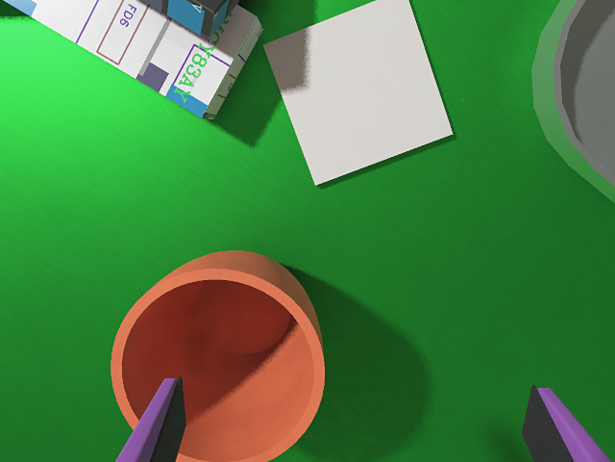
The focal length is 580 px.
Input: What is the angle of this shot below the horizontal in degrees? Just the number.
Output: 81
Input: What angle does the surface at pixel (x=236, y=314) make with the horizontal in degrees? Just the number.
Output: 0
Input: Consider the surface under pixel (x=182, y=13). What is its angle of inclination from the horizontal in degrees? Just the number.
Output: 54
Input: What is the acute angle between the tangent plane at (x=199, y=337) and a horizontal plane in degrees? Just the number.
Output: 71
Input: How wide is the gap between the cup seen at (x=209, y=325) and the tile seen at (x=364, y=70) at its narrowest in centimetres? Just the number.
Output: 4.4
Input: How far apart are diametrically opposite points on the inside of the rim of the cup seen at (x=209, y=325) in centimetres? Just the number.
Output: 7.5
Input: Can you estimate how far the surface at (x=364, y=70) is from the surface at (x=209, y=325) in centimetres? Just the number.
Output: 15.4
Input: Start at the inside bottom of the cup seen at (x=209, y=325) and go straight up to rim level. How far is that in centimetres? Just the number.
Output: 8.4
